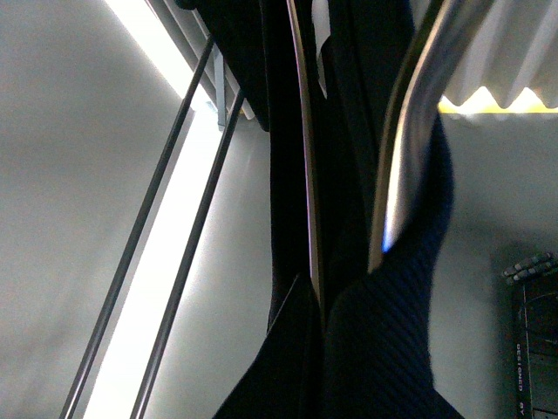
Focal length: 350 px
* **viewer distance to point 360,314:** 7.1 cm
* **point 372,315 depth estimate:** 7.0 cm
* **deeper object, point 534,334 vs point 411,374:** point 534,334
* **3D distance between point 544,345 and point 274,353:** 116.6 cm
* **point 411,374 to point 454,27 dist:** 7.2 cm
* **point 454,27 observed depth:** 7.5 cm
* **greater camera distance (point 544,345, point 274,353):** point 544,345
